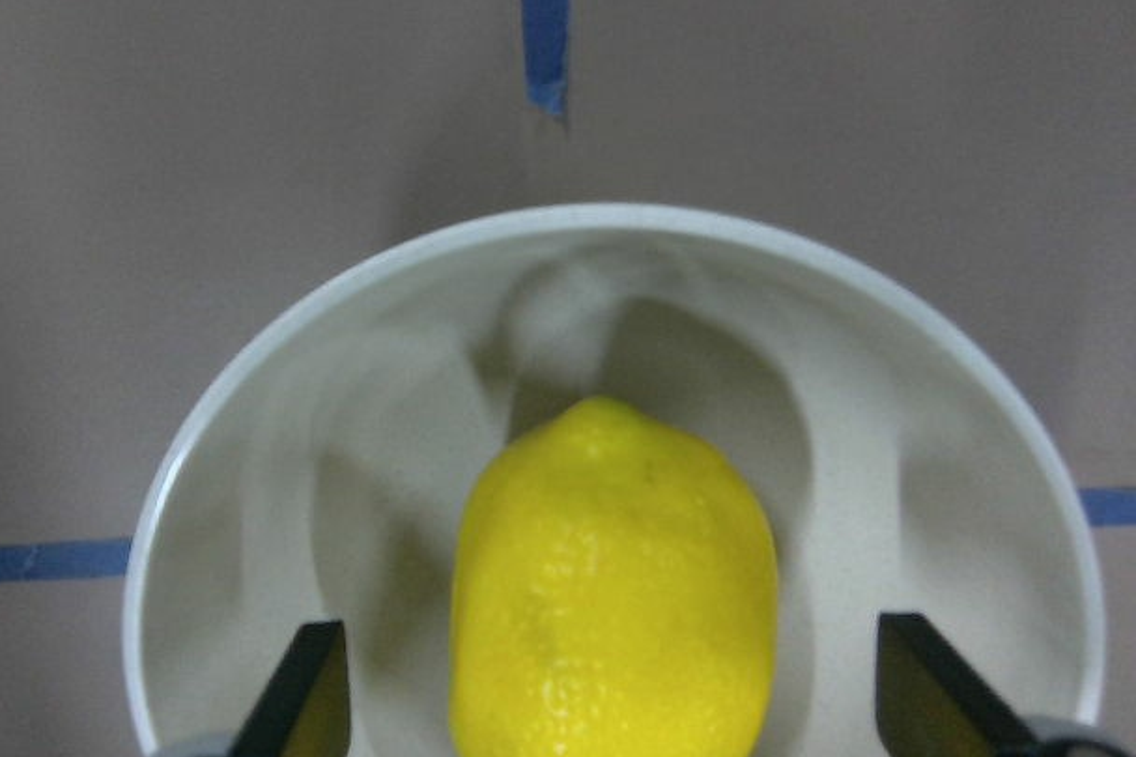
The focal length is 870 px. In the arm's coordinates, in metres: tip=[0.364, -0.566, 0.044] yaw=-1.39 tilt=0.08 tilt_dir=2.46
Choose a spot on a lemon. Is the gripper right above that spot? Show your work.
Lemon: at (615, 604)
Spot straight below the gripper: (605, 636)
Offset right in the image ~ 0.001 m
Offset up in the image ~ 0.013 m
Image right, in the arm's axes = (cos(yaw), sin(yaw)) = (cos(-1.39), sin(-1.39)) = (0.180, -0.984)
Image up, in the arm's axes = (-sin(yaw), cos(yaw)) = (0.984, 0.180)
Move = offset right * image right + offset up * image up = 0.001 * (0.180, -0.984) + 0.013 * (0.984, 0.180) = (0.013, 0.001) m
Target = tip + move = (0.364, -0.566) + (0.013, 0.001) = (0.377, -0.565) m
Distance to move = sqrt(0.013**2 + 0.001**2) = 0.013 m
Lined up (within 0.02 m)? 0.013 < 0.02, so yes
